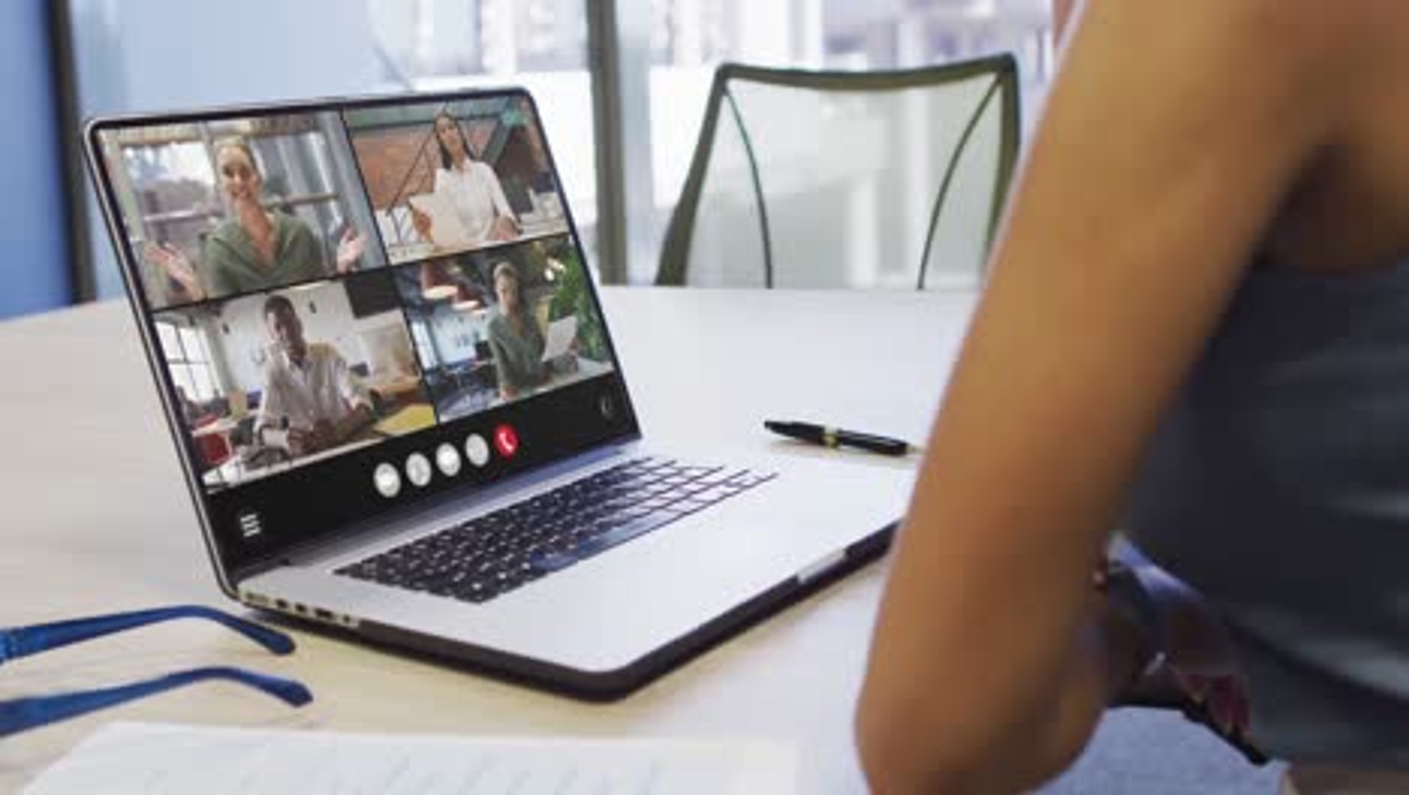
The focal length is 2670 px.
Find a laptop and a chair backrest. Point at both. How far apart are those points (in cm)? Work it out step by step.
Laptop: at (416, 435), depth: about 161.1 cm
Chair backrest: at (847, 179), depth: about 306.2 cm
Gap across the image: about 43.4 cm
Depth gap = 306.2 - 161.1 = 145.1 cm
Straight-line distance = sqrt(gap across the image^2 + depth gap^2) = sqrt(43.4^2 + 145.1^2) = 151.5 cm
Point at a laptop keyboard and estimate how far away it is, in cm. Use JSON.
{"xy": [552, 528], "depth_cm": 155.6}
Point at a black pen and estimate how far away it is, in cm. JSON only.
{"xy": [838, 438], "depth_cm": 182.3}
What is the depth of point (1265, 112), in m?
1.063
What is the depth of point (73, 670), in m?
1.444
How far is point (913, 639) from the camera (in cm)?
113.3
